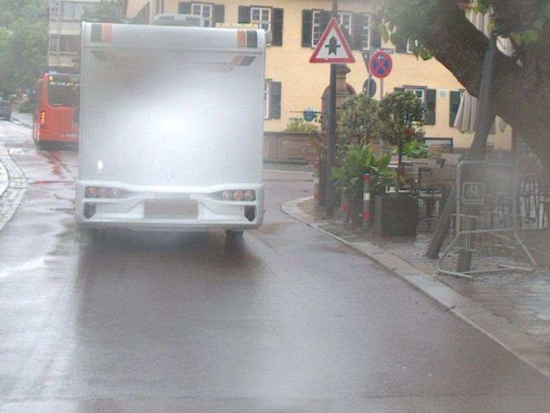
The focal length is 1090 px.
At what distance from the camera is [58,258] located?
12.4 meters

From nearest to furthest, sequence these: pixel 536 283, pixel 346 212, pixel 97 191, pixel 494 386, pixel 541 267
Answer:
pixel 494 386 → pixel 536 283 → pixel 541 267 → pixel 97 191 → pixel 346 212

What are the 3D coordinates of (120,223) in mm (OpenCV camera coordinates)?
(-1761, 179, 12575)

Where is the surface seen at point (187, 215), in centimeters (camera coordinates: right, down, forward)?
(-101, 10, 1271)

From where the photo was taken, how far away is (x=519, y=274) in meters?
11.3

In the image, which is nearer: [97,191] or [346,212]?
[97,191]

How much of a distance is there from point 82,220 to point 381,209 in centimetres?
468

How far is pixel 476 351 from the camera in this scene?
7734 millimetres

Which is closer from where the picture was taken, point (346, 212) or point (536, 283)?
point (536, 283)

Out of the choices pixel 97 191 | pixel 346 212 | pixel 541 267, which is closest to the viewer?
pixel 541 267

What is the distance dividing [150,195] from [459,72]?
375cm

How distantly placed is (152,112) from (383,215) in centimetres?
414

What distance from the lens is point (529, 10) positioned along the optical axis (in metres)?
10.8

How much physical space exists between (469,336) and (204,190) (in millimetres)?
5066

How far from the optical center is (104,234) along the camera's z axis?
1258 centimetres

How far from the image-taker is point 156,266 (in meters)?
12.6

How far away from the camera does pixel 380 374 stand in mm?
7119

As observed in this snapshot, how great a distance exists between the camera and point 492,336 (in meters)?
8.34

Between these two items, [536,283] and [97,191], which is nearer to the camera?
[536,283]

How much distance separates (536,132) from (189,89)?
3.97 metres

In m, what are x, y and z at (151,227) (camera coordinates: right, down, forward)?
(-1.42, 0.22, 12.62)

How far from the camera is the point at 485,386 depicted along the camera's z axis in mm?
6723

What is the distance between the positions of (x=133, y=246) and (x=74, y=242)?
0.67 m
